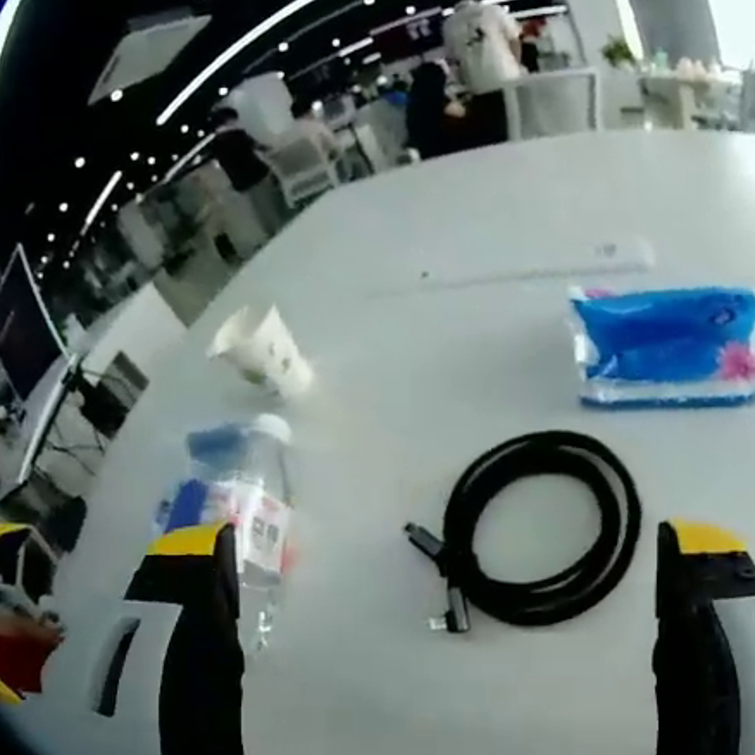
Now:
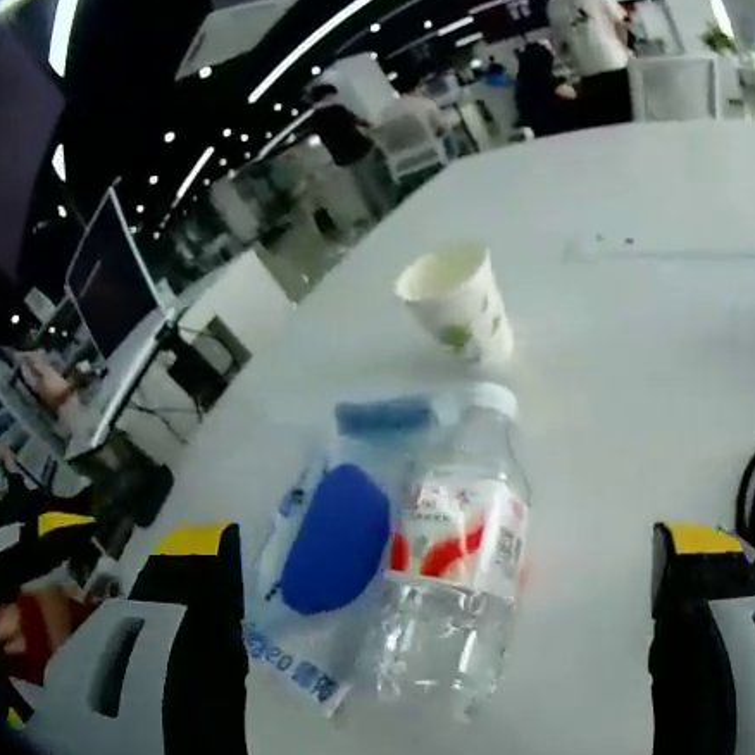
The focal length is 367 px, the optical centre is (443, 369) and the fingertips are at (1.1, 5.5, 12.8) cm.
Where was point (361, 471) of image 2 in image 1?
[202, 484]
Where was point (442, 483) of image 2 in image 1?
[225, 488]
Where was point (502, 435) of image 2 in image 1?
[275, 453]
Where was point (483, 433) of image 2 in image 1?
[258, 452]
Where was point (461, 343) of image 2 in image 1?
[261, 381]
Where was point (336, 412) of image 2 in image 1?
[188, 441]
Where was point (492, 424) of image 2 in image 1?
[266, 445]
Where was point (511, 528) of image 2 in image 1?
[262, 517]
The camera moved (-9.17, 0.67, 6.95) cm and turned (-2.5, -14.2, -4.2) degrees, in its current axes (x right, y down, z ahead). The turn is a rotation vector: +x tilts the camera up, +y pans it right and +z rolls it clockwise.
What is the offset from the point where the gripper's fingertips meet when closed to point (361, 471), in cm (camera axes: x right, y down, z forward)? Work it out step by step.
Match in image 1: (202, 484)
Lens distortion: too large to triangulate
Estimated depth ≈ 23.3 cm
Right of the camera ≈ -5.5 cm
Down from the camera ≈ 6.8 cm
From the fingertips = (right, down, depth) − fingertips = (-5.5, 6.8, 23.3) − (1.1, 5.5, 12.8) = (-6.6, 1.3, 10.5) cm
Between the fingers? no
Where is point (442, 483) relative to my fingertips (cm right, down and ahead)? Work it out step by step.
Match in image 1: (225, 488)
Lens distortion: too large to triangulate
Estimated depth ≈ 15.3 cm
Right of the camera ≈ -0.1 cm
Down from the camera ≈ 5.0 cm
From the fingertips = (right, down, depth) − fingertips = (-0.1, 5.0, 15.3) − (1.1, 5.5, 12.8) = (-1.2, -0.5, 2.5) cm
Between the fingers? no
